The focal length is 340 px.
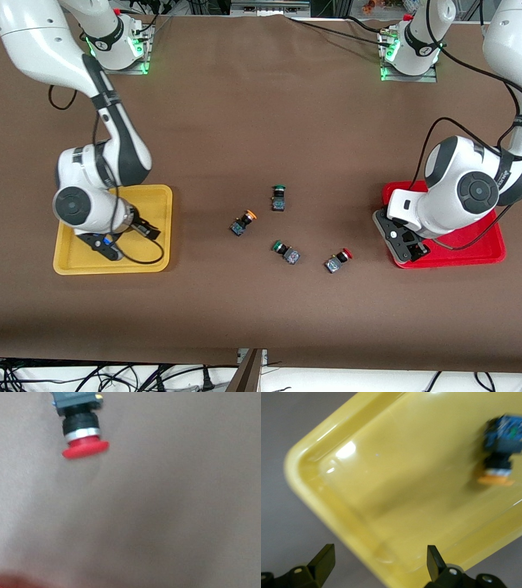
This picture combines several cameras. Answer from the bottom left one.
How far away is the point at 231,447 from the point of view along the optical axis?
312 mm

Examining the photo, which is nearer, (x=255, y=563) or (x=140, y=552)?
(x=140, y=552)

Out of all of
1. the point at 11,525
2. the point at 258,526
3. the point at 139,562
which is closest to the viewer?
the point at 11,525

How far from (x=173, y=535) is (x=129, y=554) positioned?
0.042 metres

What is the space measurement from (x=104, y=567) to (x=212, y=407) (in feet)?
0.557

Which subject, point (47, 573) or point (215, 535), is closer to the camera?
point (47, 573)

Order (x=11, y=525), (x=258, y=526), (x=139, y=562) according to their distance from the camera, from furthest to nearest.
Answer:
1. (x=258, y=526)
2. (x=139, y=562)
3. (x=11, y=525)

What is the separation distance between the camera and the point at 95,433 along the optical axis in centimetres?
26.2

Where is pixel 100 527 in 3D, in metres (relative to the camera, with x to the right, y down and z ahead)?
(-0.026, 0.033, 0.290)

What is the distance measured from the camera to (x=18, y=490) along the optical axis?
27.6cm

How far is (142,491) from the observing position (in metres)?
0.297

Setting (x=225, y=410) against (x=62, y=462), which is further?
(x=225, y=410)

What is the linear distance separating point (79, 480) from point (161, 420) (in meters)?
0.088

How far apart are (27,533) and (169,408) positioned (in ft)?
0.536

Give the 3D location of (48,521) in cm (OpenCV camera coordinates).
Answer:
(-7.0, 2.8, 28.1)

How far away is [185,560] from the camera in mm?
306

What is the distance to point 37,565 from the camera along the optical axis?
0.280m

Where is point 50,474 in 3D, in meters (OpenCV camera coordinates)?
(-0.069, -0.013, 0.281)

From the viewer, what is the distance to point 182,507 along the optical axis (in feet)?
0.999

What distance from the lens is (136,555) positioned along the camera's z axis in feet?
0.976

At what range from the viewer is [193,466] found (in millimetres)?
305

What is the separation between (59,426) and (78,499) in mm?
65

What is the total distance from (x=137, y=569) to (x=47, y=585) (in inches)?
3.15
